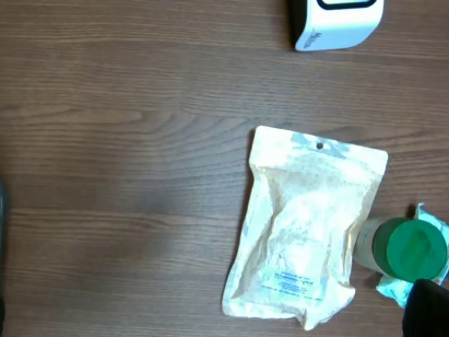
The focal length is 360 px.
Vertical direction of the white barcode scanner from the packet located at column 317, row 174 in the frame: up
Answer: to be horizontally centred in the photo, the packet moves left.
